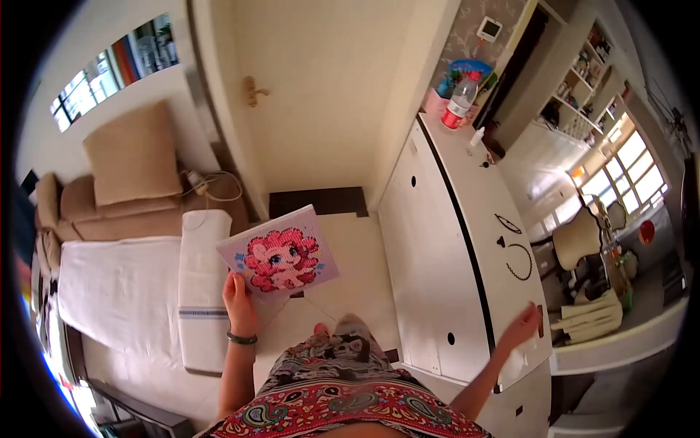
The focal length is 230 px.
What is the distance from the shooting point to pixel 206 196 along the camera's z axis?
0.923 metres

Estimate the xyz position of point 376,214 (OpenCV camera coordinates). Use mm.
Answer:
(152, 27, 1731)

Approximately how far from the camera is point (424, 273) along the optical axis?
3.264ft

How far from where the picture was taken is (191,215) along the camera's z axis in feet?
2.908

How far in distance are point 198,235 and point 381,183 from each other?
1.151 metres

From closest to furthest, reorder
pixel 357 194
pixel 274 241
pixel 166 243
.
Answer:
pixel 274 241
pixel 166 243
pixel 357 194

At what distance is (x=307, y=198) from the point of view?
6.191ft

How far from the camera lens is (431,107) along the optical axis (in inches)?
36.67

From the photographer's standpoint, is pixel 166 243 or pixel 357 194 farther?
pixel 357 194

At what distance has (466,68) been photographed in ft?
2.368

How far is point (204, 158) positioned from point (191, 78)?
17.68 inches

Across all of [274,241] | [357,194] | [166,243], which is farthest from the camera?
[357,194]

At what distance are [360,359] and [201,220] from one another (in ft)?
3.043

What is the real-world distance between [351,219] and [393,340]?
3.369 feet

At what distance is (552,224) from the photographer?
10.926 feet

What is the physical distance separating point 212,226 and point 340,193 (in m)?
1.066

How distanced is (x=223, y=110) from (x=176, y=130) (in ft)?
0.828

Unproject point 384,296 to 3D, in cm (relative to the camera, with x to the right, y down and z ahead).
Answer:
(23.1, 70.6, 176.3)

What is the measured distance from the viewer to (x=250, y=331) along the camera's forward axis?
0.357 m

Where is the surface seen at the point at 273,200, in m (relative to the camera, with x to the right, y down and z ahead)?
(-0.701, -0.086, 1.796)

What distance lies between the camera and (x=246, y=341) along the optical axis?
1.127 feet
